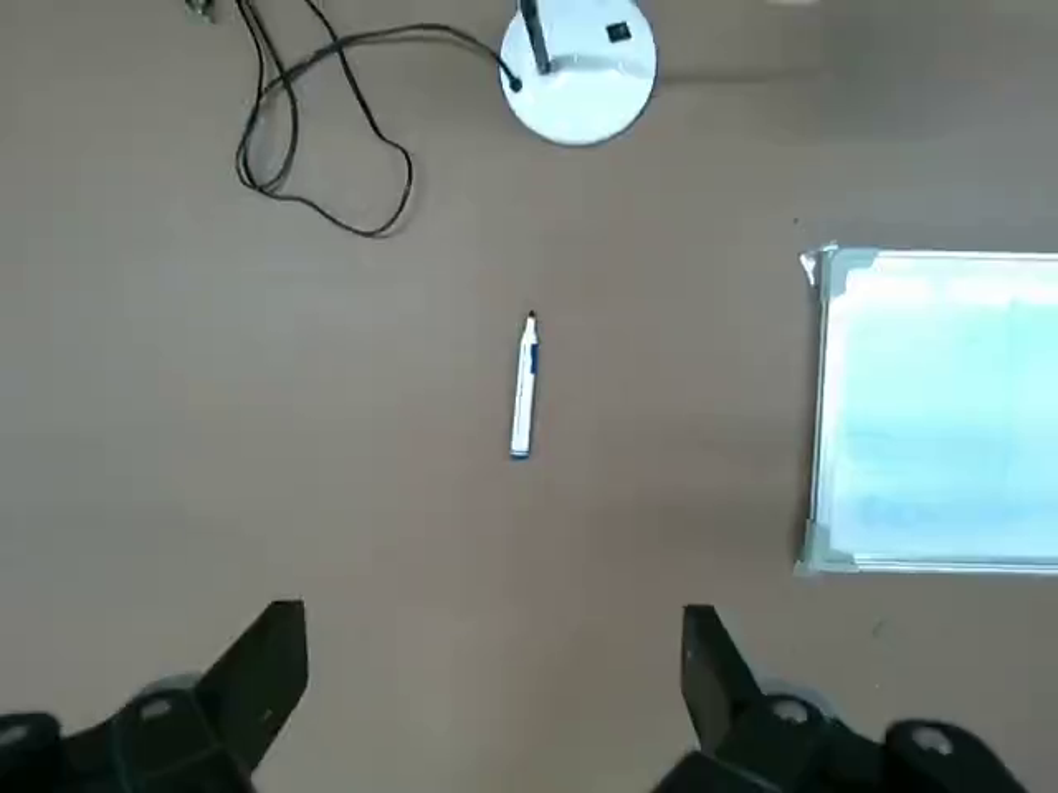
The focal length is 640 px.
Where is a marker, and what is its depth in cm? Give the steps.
Position in the image: (524, 385)
Opposite edges: (519, 458), (531, 312)
Apparent size = sqrt((531 - 519)^2 + (458 - 312)^2) = 146 px
Real size ≈ 13.6 cm
Depth = focal length * real size / apparent size = 640 * 13.6 / 146 = 59.6 cm
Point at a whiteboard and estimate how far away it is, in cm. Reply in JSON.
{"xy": [943, 410], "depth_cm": 58.1}
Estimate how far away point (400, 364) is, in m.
0.602
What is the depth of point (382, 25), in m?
0.579
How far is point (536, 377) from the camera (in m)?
0.599
